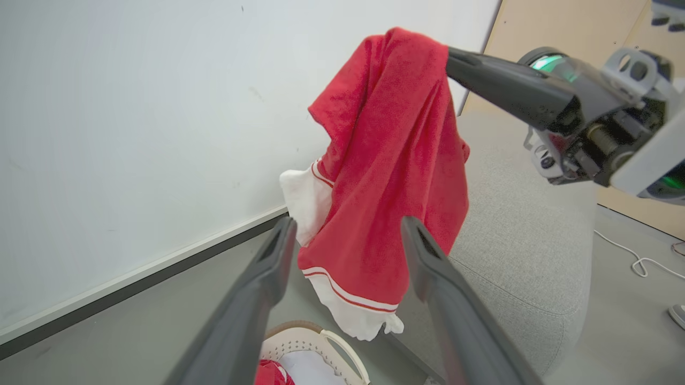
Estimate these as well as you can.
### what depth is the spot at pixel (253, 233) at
833 millimeters

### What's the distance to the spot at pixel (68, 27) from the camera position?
351 millimeters

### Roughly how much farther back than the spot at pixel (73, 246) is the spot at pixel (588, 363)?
157 millimeters

